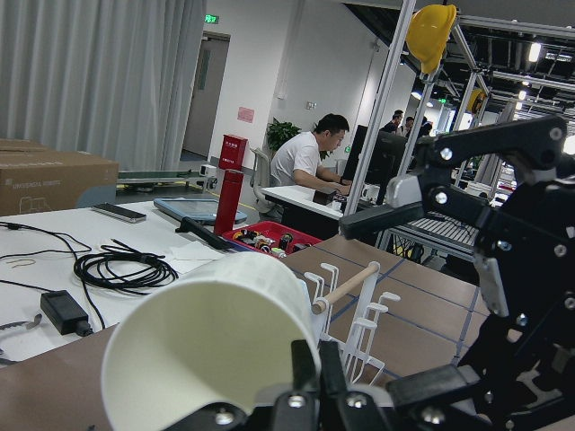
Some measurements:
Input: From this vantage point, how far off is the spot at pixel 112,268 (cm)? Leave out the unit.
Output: 98.3
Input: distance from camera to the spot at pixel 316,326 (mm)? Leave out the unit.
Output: 515
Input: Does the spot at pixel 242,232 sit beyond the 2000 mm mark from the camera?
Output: No
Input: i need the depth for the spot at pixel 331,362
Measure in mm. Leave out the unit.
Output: 139
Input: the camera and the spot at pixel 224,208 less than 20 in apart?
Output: No
